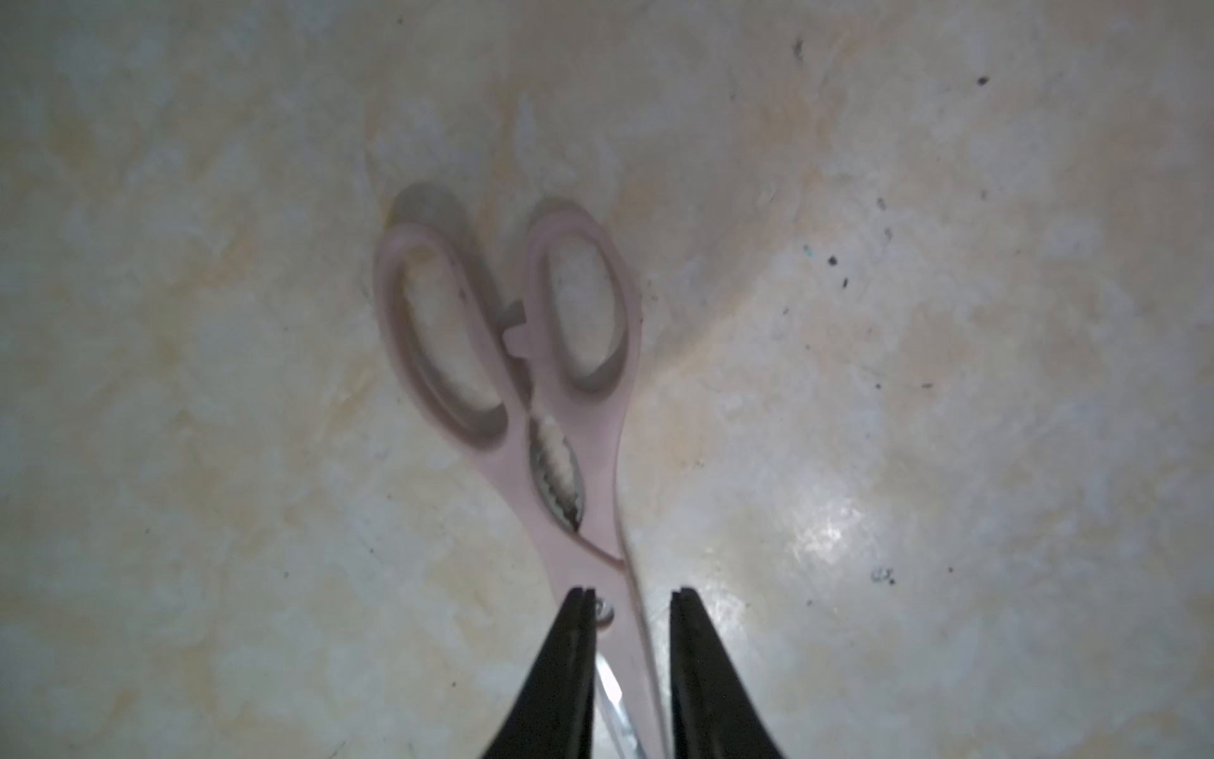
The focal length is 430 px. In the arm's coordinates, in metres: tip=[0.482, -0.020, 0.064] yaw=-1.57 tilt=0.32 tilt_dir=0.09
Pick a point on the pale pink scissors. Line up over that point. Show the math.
Pale pink scissors: pixel (583, 557)
Spot straight below the gripper: (619, 518)
Gap right in the image ~ -0.012 m
Gap up in the image ~ -0.012 m
Image right, in the arm's axes = (cos(yaw), sin(yaw)) = (cos(-1.57), sin(-1.57)) = (0.001, -1.000)
Image up, in the arm's axes = (-sin(yaw), cos(yaw)) = (1.000, 0.001)
Move = gap right * image right + gap up * image up = -0.012 * (0.001, -1.000) + (-0.012) * (1.000, 0.001) = (-0.012, 0.012) m
Goal = tip + move = (0.482, -0.020) + (-0.012, 0.012) = (0.470, -0.008) m
Length of the move = sqrt((-0.012)**2 + 0.012**2) = 0.017 m
Already lined up (within 0.02 m)? 0.017 < 0.02, so yes
